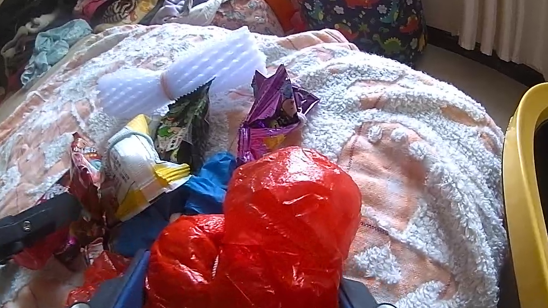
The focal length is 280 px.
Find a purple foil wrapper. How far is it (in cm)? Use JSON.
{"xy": [276, 114], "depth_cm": 14.8}
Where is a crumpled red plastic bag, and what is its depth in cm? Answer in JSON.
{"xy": [271, 241], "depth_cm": 8.4}
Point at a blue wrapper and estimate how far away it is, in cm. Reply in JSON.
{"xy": [208, 177], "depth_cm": 14.9}
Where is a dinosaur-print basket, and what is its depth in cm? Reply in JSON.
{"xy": [376, 5], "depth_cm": 69.0}
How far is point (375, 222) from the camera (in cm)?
12.1
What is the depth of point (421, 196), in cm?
12.2
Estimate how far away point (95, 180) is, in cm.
14.4
